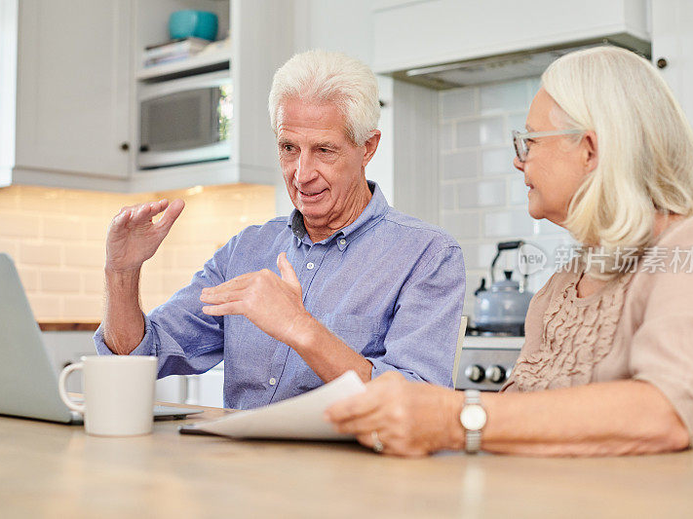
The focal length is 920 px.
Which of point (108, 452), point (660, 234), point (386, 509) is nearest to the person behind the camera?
point (386, 509)

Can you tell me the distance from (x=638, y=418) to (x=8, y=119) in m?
3.28

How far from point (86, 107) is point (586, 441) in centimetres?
331

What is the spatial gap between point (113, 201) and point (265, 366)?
269 centimetres

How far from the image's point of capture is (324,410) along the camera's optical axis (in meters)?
1.02

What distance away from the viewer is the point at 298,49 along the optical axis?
3.78 m

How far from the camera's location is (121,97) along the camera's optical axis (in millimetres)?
4021

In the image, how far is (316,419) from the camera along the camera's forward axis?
1037mm

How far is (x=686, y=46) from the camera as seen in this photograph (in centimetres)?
273

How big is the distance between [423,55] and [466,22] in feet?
0.63

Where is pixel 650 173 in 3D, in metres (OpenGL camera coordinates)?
(0.42, 0.12, -1.28)

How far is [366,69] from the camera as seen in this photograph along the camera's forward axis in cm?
187

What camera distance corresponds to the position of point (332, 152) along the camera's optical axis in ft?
6.14

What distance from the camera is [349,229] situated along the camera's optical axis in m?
1.88

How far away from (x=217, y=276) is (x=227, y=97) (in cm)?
173

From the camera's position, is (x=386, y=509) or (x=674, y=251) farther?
(x=674, y=251)

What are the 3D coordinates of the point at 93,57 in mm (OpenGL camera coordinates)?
(-1087, 866, -3927)

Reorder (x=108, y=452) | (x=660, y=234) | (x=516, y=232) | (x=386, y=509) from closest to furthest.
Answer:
(x=386, y=509) → (x=108, y=452) → (x=660, y=234) → (x=516, y=232)

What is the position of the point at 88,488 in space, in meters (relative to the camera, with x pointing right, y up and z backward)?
(-0.24, -0.21, -0.86)

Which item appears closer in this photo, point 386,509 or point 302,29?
point 386,509

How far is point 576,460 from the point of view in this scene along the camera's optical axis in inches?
39.6

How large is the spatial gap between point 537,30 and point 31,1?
6.86 ft

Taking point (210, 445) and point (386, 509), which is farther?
point (210, 445)
